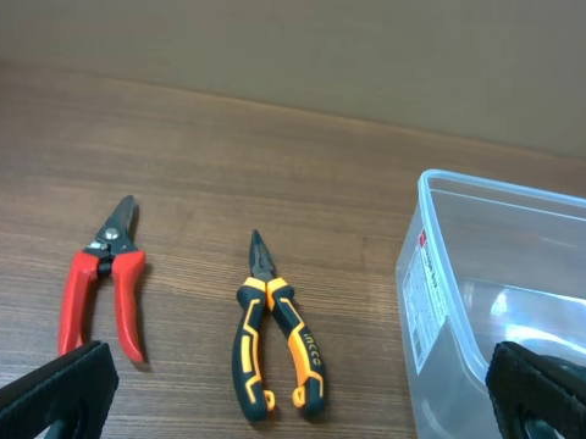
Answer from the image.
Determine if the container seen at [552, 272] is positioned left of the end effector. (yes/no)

no

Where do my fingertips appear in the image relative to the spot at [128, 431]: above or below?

above

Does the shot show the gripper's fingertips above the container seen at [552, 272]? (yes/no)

no

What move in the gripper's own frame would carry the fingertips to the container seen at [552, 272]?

22.0 cm right, 12.3 cm down, 22.3 cm forward

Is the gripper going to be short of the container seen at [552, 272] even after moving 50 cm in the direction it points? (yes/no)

no

